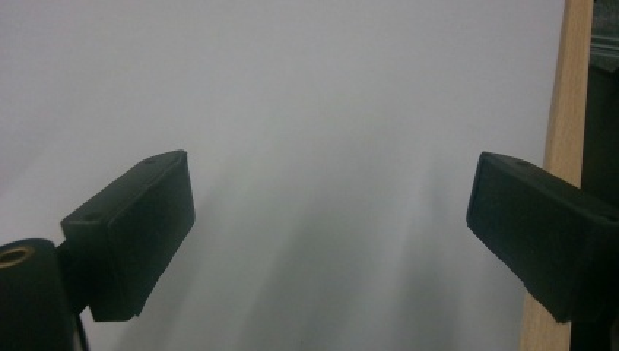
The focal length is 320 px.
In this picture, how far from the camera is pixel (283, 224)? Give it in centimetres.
13.4 centimetres from the camera.

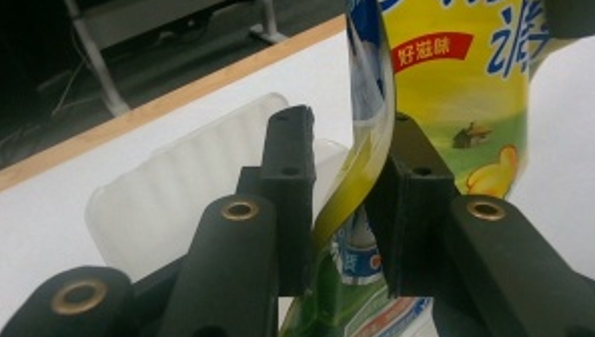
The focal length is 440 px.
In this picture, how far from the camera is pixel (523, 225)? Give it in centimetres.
7.0 centimetres from the camera.

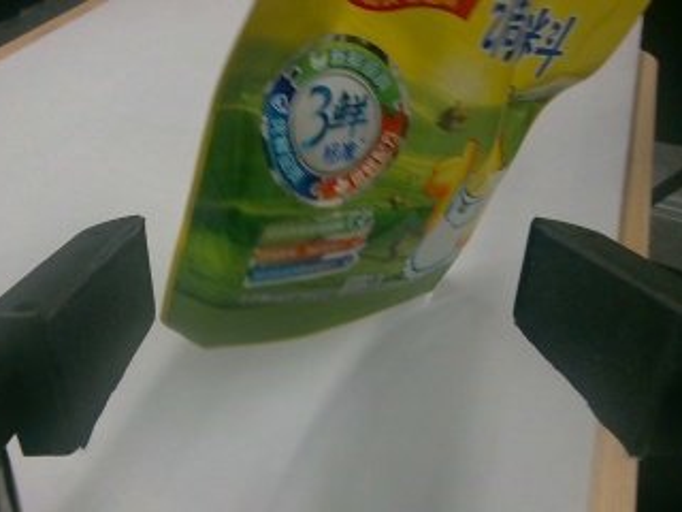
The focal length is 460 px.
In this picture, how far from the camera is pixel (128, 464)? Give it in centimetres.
17.6 centimetres from the camera.

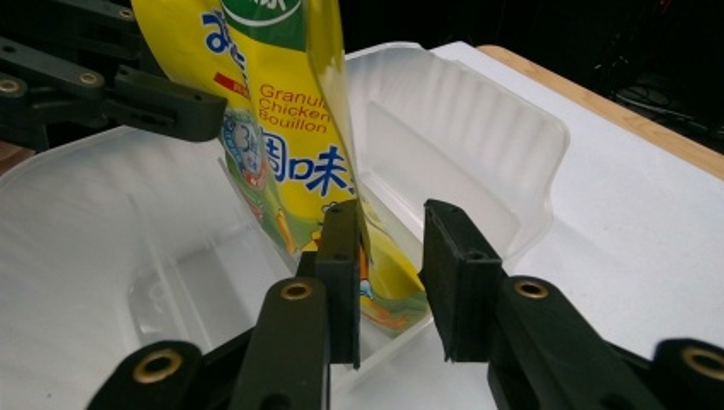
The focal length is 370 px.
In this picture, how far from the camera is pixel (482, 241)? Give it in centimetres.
8.0 centimetres from the camera.

